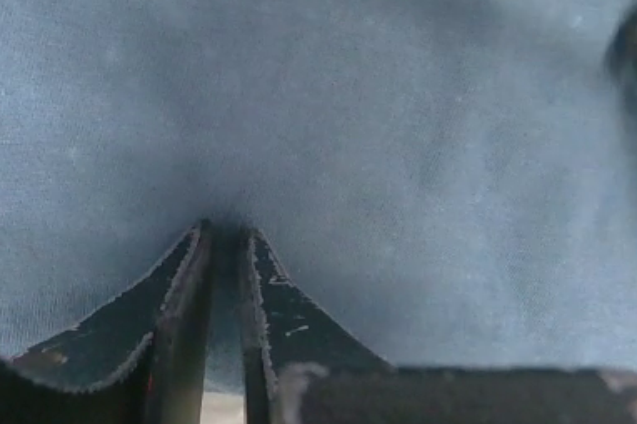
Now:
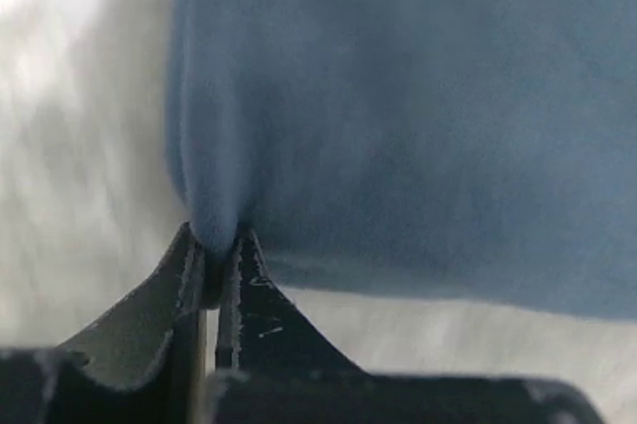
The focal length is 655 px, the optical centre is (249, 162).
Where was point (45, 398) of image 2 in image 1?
on the gripper
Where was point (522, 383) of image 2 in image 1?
on the gripper
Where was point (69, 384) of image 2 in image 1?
on the gripper
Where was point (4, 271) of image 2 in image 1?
out of view
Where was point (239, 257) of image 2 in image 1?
on the gripper
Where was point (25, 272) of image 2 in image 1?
out of view
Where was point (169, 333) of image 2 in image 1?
on the gripper
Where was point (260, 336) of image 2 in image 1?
on the gripper
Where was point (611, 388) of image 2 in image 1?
out of view
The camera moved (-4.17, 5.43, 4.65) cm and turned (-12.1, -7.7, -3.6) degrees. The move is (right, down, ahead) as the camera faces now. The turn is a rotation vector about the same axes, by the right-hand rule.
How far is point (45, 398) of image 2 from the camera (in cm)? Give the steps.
In image 1: it moves with the camera, so can't triangulate
Depth by eye ≈ 3.6 cm
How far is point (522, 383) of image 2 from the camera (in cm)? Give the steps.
In image 1: it moves with the camera, so can't triangulate
Depth by eye ≈ 3.3 cm
